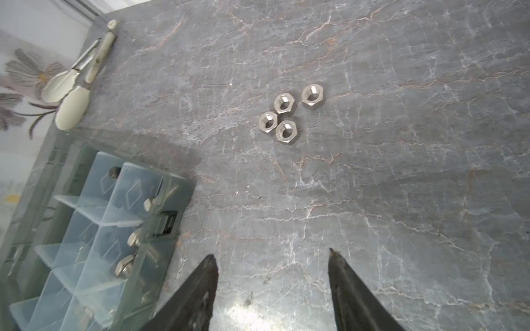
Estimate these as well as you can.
fingertip approach offset of the nut at (x=313, y=91) (centimetres)	16
the nut at (x=313, y=91) side relative to gripper (left/right)	right
Wrist-cam up/down from the tool axis toward the nut at (x=313, y=91)	up
